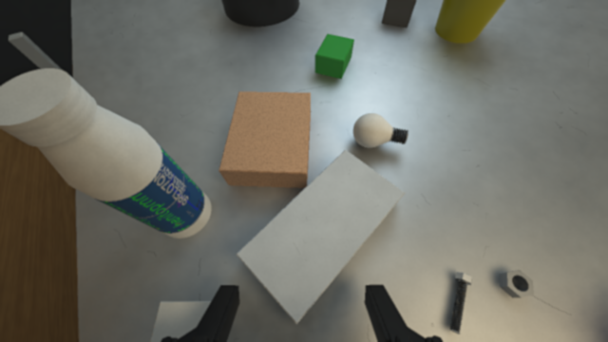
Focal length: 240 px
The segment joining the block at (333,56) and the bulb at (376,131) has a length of 0.11 m.
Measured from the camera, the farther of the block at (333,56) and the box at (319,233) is the block.
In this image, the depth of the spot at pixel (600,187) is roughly 0.21 m.
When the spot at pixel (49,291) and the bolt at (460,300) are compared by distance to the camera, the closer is the bolt at (460,300).
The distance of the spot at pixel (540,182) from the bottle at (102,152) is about 0.31 m.
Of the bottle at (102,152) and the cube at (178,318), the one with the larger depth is the cube.
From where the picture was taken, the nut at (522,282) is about 0.17 m away.
